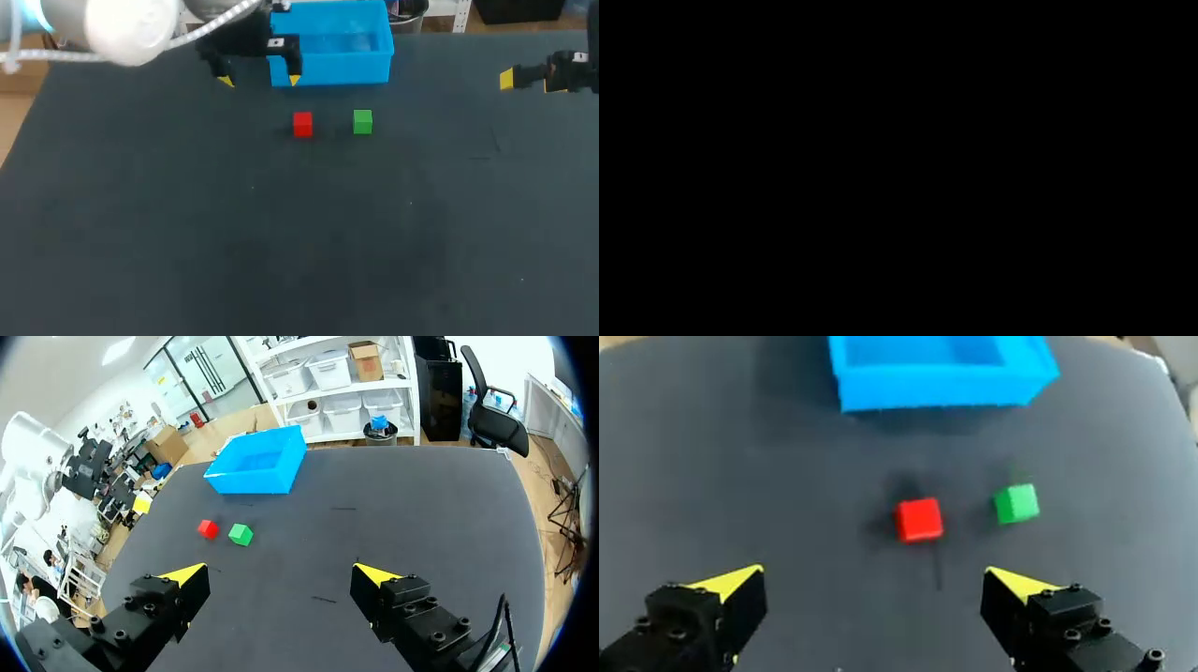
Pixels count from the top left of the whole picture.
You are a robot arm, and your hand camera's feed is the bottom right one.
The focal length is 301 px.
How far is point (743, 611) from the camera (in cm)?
8.6
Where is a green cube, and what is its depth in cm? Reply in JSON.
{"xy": [1016, 503], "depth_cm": 25.2}
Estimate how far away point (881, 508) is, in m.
0.268
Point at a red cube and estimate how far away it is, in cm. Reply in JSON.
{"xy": [919, 520], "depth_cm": 23.8}
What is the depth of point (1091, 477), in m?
0.305
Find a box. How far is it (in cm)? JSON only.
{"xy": [931, 337], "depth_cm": 34.6}
